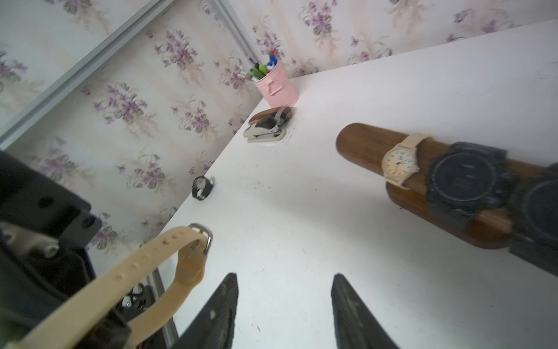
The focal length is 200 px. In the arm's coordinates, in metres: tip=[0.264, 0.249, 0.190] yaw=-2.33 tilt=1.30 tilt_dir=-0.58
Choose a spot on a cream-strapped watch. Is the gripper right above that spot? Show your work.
Cream-strapped watch: at (400, 165)
Where the gripper would land: (377, 337)
Gap right in the image ~ 0.083 m
Gap up in the image ~ 0.117 m
Image right, in the arm's axes = (cos(yaw), sin(yaw)) = (cos(-2.33), sin(-2.33)) = (-0.688, -0.725)
Image up, in the arm's axes = (-sin(yaw), cos(yaw)) = (0.725, -0.688)
Move = gap right * image right + gap up * image up = 0.083 * (-0.688, -0.725) + 0.117 * (0.725, -0.688) = (0.028, -0.141) m
Target = tip + move = (0.264, 0.249) + (0.028, -0.141) = (0.292, 0.108) m
Length of the move = sqrt(0.028**2 + (-0.141)**2) = 0.144 m
Lined up (within 0.02 m)? 0.144 >= 0.02, so no
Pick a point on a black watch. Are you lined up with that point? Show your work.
Black watch: at (469, 181)
Where the gripper would land: (377, 337)
Gap right in the image ~ 0.120 m
Gap up in the image ~ 0.075 m
Image right, in the arm's axes = (cos(yaw), sin(yaw)) = (cos(-2.33), sin(-2.33)) = (-0.688, -0.725)
Image up, in the arm's axes = (-sin(yaw), cos(yaw)) = (0.725, -0.688)
Move = gap right * image right + gap up * image up = 0.120 * (-0.688, -0.725) + 0.075 * (0.725, -0.688) = (-0.028, -0.139) m
Target = tip + move = (0.264, 0.249) + (-0.028, -0.139) = (0.236, 0.110) m
Length of the move = sqrt((-0.028)**2 + (-0.139)**2) = 0.142 m
Lined up (within 0.02 m)? 0.142 >= 0.02, so no
